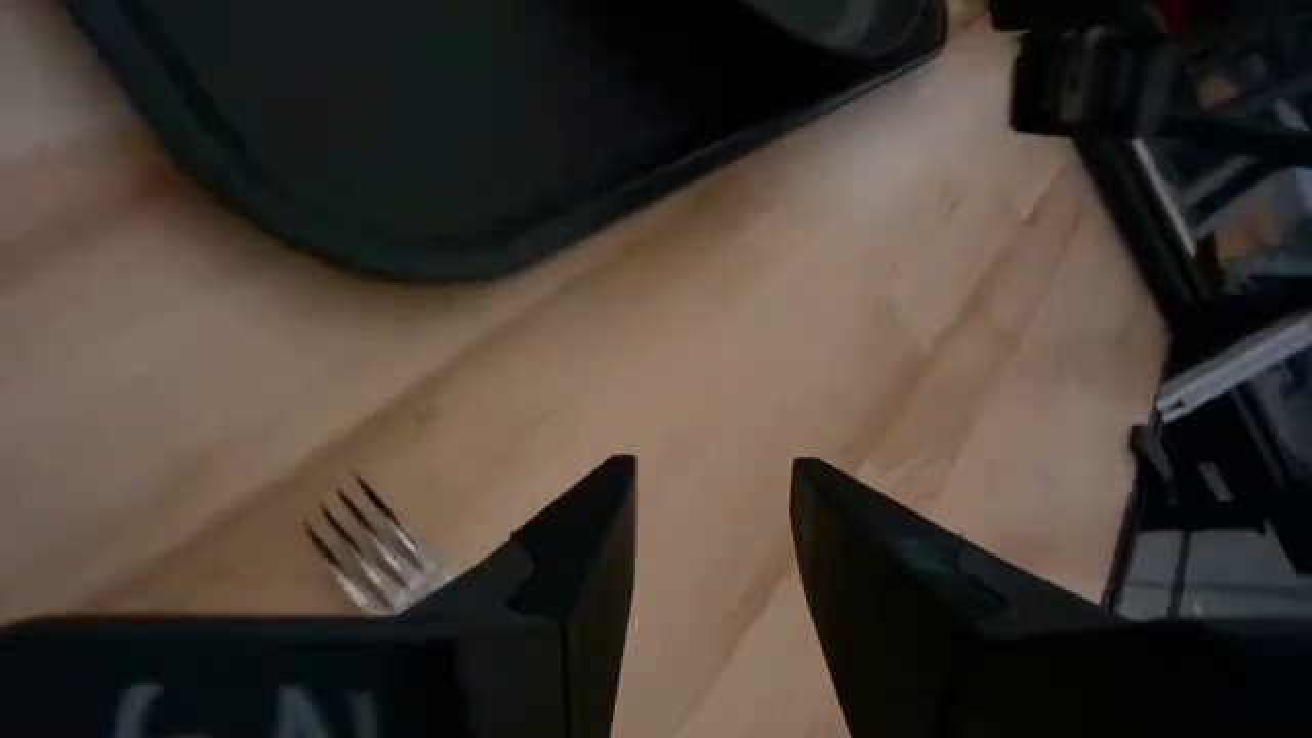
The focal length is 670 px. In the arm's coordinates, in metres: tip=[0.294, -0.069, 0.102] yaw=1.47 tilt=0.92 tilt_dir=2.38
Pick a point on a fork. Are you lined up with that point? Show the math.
Fork: at (390, 572)
Where the gripper would land if lowered vertically: (441, 542)
Offset right in the picture ≈ -0.014 m
Offset up in the picture ≈ -0.009 m
Picture right, in the arm's axes = (cos(yaw), sin(yaw)) = (cos(1.47), sin(1.47)) = (0.101, 0.995)
Picture up, in the arm's axes = (-sin(yaw), cos(yaw)) = (-0.995, 0.101)
Move = offset right * picture right + offset up * picture up = -0.014 * (0.101, 0.995) + (-0.009) * (-0.995, 0.101) = (0.008, -0.015) m
Goal = tip + move = (0.294, -0.069) + (0.008, -0.015) = (0.302, -0.084) m
Length of the move = sqrt(0.008^2 + (-0.015)^2) = 0.017 m
Lined up (within 0.02 m)? 0.017 < 0.02, so yes
